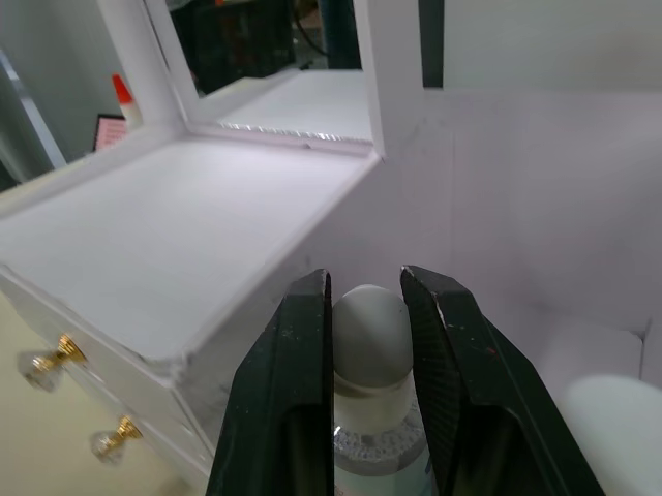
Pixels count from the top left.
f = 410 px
How far apart are the spot at pixel [294, 306] and the spot at pixel [422, 398] in real space, point to point?
3 centimeters
which one is more distant the bottle located at [367, 336] or the spot at pixel [274, 261]
The spot at pixel [274, 261]
How far off is the spot at pixel [458, 293] from whoever took this picture?
8 centimeters
What's the depth of the spot at pixel [422, 398] in this frame?
8 centimeters
whats closer to the camera the spot at pixel [224, 165] or the spot at pixel [341, 408]
The spot at pixel [341, 408]
Is the separation between the spot at pixel [294, 306] and the camera under 6 centimeters?
No
How far are the bottle located at [367, 336] and the spot at pixel [274, 261] from each other?
5 centimeters
